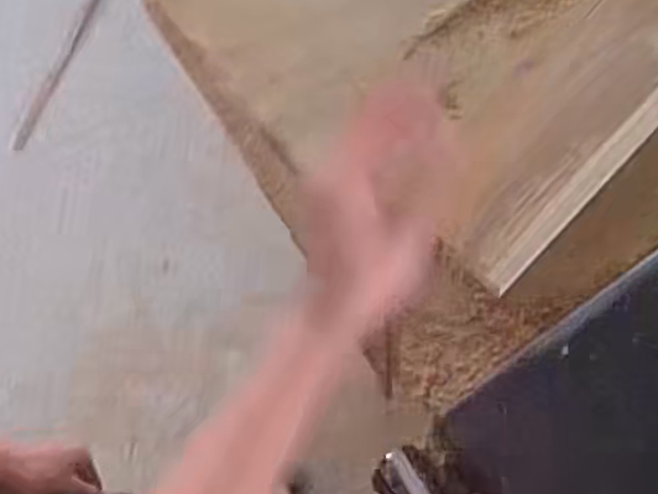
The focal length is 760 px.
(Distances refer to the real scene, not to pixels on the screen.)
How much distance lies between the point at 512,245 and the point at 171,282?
118.1cm

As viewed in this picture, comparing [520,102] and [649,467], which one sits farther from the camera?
[520,102]

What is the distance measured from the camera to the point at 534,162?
0.651m

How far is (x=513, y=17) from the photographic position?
73.6cm

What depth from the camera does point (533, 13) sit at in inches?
28.83

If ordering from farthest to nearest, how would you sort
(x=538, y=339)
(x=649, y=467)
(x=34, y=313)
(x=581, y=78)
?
(x=34, y=313) > (x=581, y=78) > (x=538, y=339) > (x=649, y=467)

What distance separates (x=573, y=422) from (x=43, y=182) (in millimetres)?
1459

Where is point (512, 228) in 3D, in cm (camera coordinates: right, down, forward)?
(15.6, -1.5, 63.1)

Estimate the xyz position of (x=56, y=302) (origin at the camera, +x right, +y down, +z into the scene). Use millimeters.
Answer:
(-561, 112, 1720)

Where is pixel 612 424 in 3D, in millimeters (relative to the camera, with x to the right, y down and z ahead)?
(220, 138, 574)

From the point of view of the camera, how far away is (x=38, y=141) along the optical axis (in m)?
1.778

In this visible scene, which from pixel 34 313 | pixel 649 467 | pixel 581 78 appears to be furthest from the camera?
pixel 34 313

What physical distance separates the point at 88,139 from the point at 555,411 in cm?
140.8

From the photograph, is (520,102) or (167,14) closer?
(520,102)

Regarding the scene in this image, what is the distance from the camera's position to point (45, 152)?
1.776 m

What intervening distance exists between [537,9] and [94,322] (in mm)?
1253

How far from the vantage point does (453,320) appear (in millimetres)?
631

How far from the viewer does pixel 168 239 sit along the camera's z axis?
171.3 cm

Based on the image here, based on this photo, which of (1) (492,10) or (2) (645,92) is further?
(1) (492,10)

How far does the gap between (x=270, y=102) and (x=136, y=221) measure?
107.9 cm

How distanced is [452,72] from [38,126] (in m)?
1.306

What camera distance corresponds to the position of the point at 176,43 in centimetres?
77.5

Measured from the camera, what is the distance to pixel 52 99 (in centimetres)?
178.3
